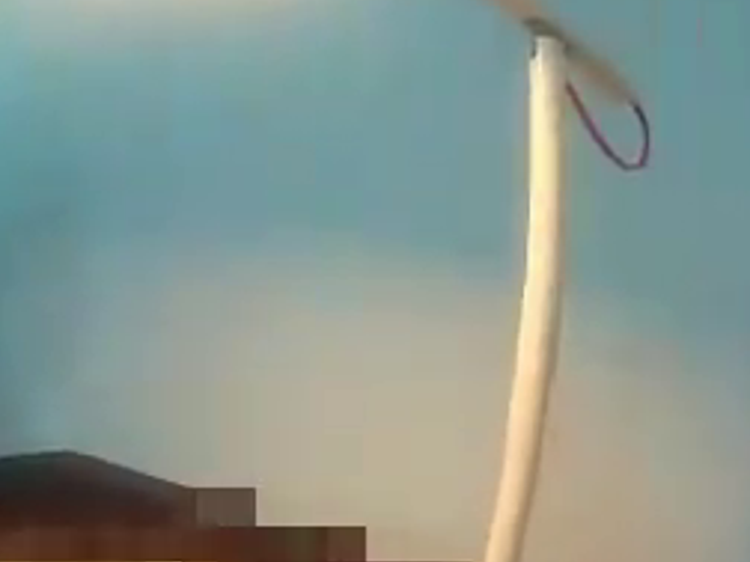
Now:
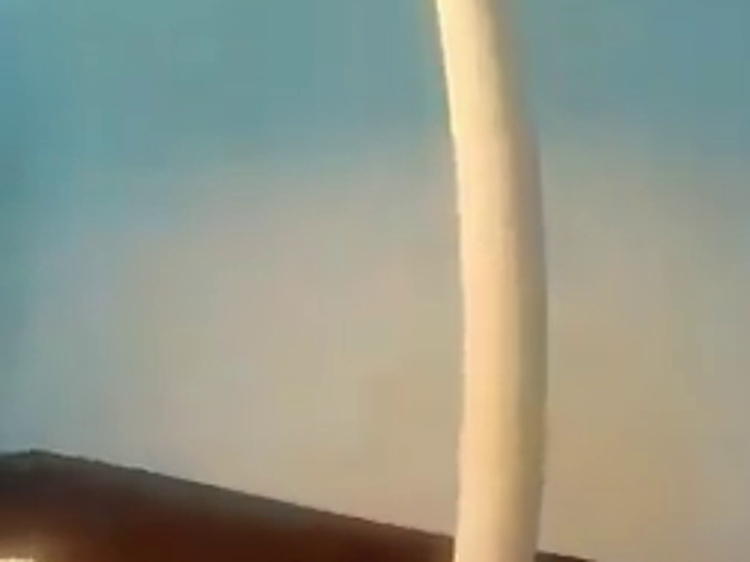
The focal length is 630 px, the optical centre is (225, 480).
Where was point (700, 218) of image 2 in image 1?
[641, 371]
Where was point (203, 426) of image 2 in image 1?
[238, 457]
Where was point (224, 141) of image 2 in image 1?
[281, 227]
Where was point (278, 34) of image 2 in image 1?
[339, 144]
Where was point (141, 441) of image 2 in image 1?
[178, 460]
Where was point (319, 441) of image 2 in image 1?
[336, 484]
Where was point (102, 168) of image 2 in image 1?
[160, 218]
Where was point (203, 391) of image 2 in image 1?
[241, 429]
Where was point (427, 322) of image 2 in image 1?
[430, 411]
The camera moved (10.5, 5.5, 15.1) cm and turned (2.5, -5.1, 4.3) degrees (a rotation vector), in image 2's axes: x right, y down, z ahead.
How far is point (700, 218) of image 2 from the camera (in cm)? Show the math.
In image 1: (641, 371)
Lens distortion: too large to triangulate
Depth by eye ≈ 27.8 cm
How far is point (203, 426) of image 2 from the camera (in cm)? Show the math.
In image 1: (238, 457)
Lens distortion: small
Without the rotation = (238, 457) rotated by (-2.5, 5.1, -4.3) degrees = (294, 481)
Parallax in x = 294 − 203 = 91 px
Pixels from centre = 294 − 225 = 69 px
Depth = (focal length × move right − pixels from centre × move ahead) ÷ parallax = (630 × 10.5 − 69 × 15.1) ÷ 91 = (6615 − 1041.9) ÷ 91 = 5573.1 ÷ 91 = 61.2 cm
